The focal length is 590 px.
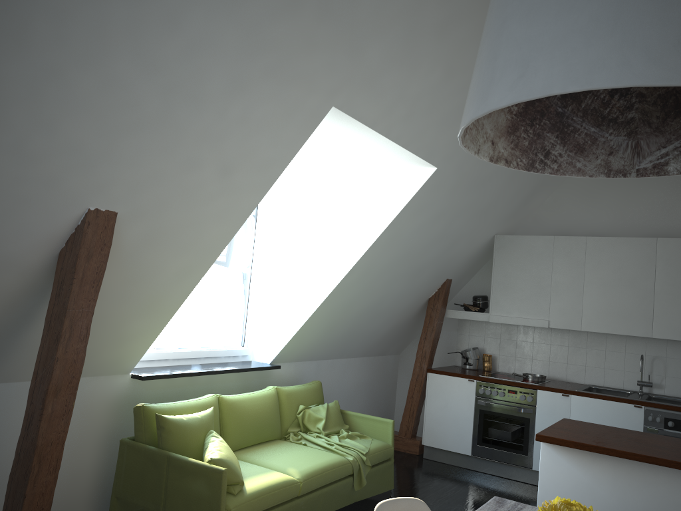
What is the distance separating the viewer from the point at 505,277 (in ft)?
19.8

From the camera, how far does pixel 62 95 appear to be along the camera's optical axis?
221 centimetres

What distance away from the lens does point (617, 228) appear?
5.96 m

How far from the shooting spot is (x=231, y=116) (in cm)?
280

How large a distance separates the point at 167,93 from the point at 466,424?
4.52 metres

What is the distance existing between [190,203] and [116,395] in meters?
1.50

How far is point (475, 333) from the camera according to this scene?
663 centimetres

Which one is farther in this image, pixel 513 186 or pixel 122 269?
pixel 513 186

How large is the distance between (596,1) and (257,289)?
14.3ft

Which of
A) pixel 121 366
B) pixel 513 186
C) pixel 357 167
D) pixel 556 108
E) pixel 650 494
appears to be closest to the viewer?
pixel 556 108

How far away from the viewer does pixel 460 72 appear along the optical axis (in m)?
3.69

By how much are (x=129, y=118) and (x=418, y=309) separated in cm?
441

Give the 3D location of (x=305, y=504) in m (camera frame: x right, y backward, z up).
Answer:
(-0.22, -3.75, -1.58)

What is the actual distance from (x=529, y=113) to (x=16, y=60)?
66.9 inches

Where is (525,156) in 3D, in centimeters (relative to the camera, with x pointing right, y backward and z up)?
(51, -162, 27)

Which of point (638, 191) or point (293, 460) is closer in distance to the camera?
point (293, 460)

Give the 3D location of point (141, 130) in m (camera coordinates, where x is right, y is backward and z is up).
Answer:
(-0.86, -2.54, 0.54)

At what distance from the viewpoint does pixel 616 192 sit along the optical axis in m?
6.00

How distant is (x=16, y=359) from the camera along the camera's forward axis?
10.1 feet

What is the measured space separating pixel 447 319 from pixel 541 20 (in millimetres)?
5902

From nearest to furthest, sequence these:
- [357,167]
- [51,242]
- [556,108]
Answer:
[556,108] < [51,242] < [357,167]

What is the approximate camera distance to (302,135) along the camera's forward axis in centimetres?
320

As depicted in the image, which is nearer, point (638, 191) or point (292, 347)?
point (292, 347)
